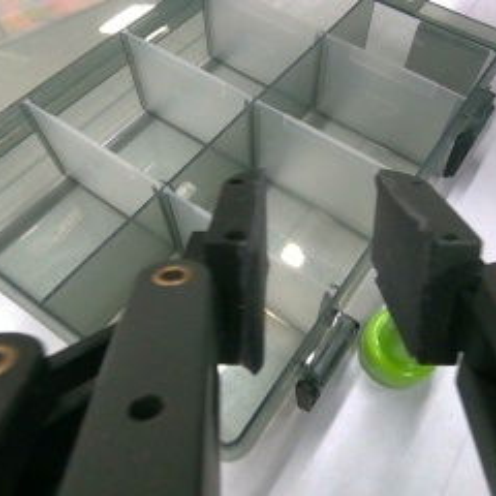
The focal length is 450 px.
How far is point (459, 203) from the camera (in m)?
0.20
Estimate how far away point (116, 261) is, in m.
0.14
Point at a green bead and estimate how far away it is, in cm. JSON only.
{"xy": [389, 366], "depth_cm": 14.4}
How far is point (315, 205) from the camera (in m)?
0.19
